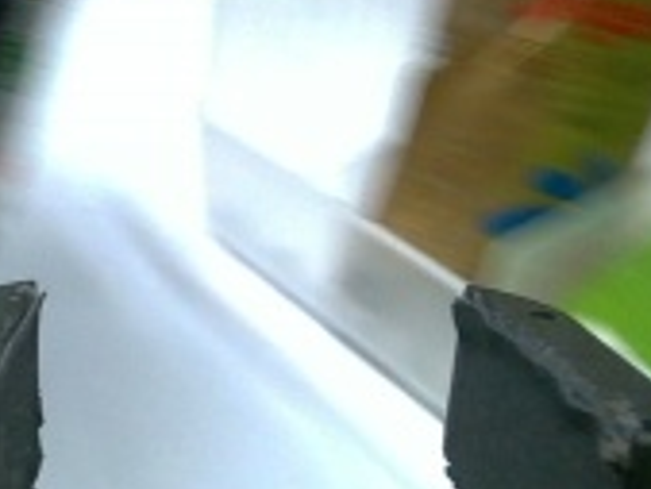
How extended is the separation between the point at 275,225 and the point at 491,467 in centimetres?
18.3

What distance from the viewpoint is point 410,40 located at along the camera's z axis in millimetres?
369

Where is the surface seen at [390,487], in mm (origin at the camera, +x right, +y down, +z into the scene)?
(17, 65, 229)

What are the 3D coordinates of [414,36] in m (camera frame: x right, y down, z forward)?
(0.035, -0.087, 0.370)

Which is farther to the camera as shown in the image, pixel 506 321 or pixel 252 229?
pixel 252 229

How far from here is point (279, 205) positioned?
0.266 m

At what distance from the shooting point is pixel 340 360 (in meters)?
0.268

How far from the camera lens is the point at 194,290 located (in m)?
0.284

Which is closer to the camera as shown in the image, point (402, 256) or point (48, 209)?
point (402, 256)

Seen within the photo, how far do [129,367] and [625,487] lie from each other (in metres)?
0.195

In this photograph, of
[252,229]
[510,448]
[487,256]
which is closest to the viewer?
[510,448]

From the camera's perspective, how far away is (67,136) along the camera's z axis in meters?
0.359

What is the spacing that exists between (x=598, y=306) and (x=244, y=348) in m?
0.107

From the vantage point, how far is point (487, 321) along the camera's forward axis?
96 millimetres

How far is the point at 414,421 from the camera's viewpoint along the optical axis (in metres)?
0.250

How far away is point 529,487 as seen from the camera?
0.088m

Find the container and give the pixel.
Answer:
[313, 182]

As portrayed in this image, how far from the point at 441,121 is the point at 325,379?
0.083m
